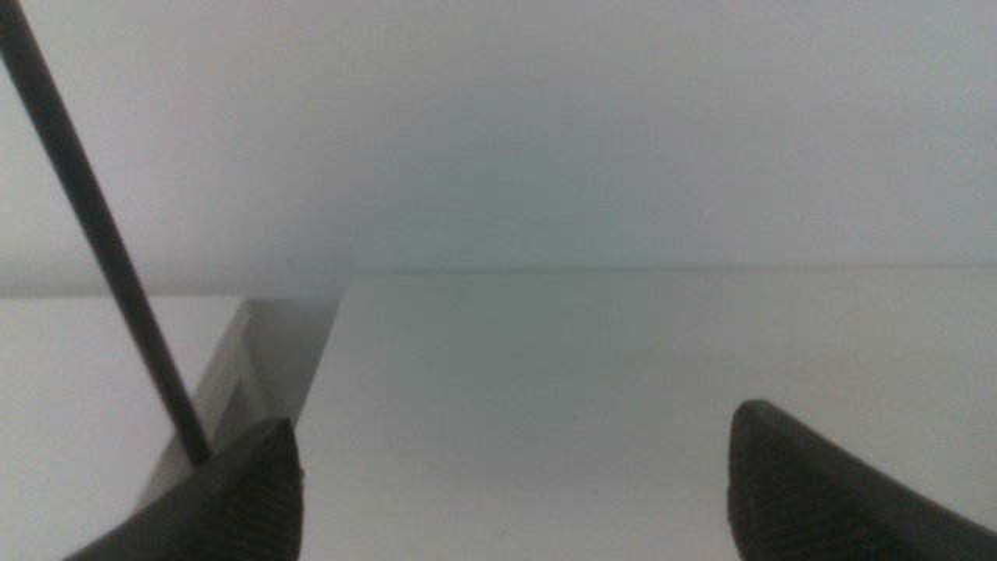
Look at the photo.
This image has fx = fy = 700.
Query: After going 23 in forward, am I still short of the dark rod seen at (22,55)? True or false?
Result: false
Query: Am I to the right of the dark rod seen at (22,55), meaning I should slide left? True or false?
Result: true
